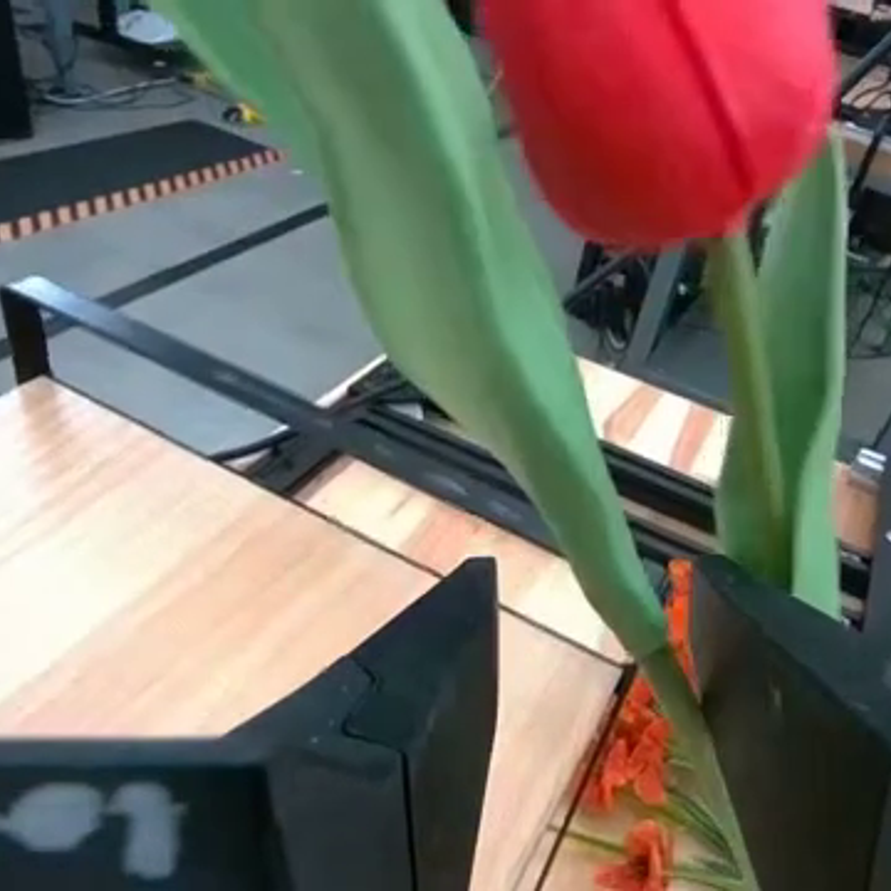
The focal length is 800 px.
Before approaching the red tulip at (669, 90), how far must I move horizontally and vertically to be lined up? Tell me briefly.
Slide 0.1 centimetres to the right and 6.1 centimetres up.

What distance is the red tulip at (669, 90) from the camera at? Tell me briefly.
It's 6.4 centimetres away.

